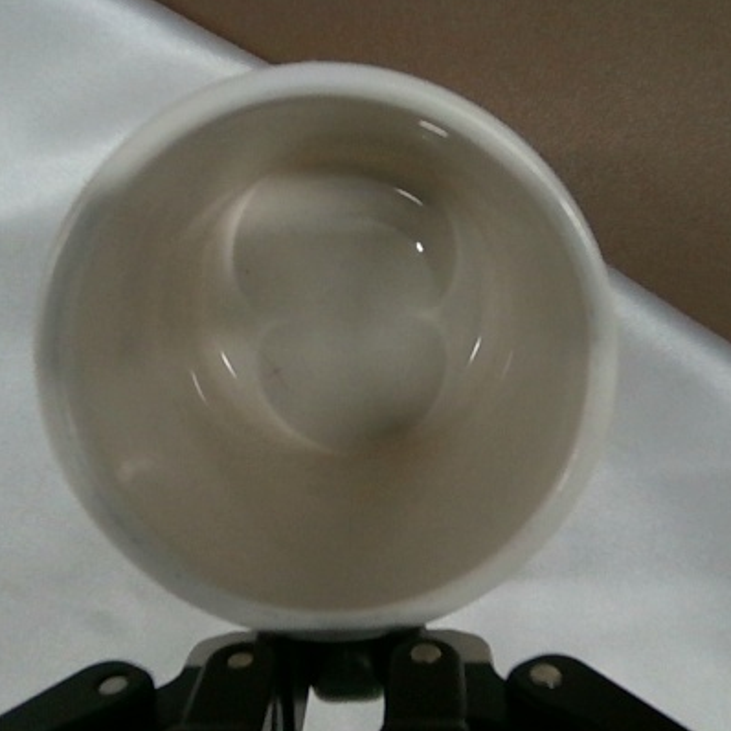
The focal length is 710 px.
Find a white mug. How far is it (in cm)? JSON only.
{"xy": [329, 331], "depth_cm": 18.8}
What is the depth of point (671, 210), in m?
0.199
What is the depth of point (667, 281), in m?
0.202
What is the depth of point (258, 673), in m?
0.113
